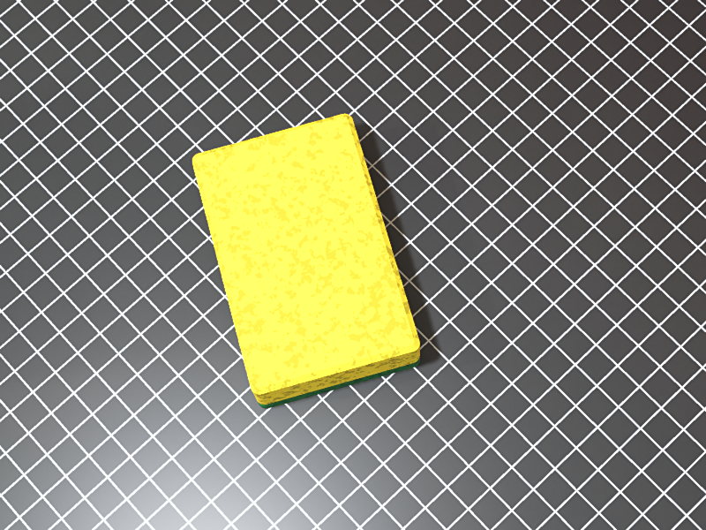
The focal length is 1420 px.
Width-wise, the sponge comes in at 0.06 meters.
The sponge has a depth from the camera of 0.52 meters.
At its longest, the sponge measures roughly 0.10 meters.
